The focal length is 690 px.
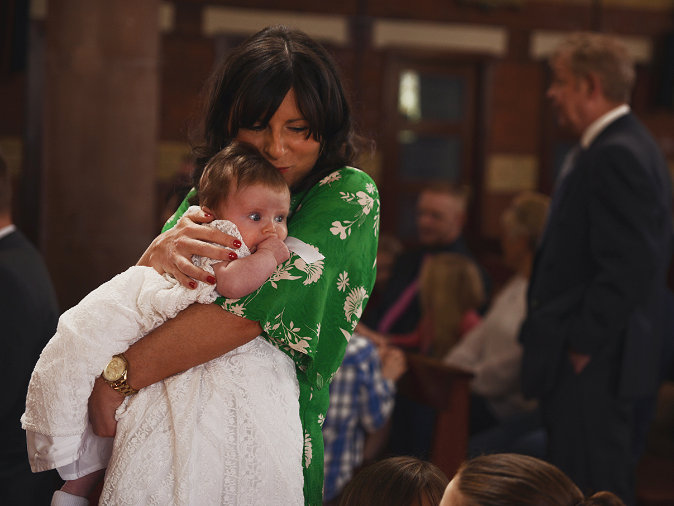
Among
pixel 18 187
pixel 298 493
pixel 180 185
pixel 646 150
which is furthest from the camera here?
pixel 18 187

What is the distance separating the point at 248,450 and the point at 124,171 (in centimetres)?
196

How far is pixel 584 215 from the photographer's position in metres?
2.41

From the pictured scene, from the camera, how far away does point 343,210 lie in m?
1.31

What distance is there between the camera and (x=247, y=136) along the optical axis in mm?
1395

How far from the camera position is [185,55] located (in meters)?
7.19

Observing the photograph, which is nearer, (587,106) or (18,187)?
(587,106)

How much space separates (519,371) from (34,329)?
2107mm

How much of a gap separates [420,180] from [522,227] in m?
4.67

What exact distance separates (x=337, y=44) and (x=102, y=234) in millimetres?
5280

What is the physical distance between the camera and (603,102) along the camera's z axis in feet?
8.55

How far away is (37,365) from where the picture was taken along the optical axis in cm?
120

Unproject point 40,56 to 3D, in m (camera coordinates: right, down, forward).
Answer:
(-2.88, -1.91, 6.64)

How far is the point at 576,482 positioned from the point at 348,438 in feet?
2.83

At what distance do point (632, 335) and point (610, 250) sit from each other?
322mm

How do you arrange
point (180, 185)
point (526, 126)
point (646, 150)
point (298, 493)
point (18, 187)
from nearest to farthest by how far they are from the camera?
point (298, 493), point (180, 185), point (646, 150), point (18, 187), point (526, 126)

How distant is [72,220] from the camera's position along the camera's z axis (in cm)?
287

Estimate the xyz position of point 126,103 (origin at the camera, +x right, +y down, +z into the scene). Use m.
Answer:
(-0.87, -0.62, 2.84)

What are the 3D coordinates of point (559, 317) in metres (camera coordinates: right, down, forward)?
(0.78, 0.23, 2.42)

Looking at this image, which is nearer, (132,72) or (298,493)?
(298,493)

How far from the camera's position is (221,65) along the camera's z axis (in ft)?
4.63

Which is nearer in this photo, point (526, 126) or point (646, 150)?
point (646, 150)

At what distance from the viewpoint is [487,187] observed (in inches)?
327
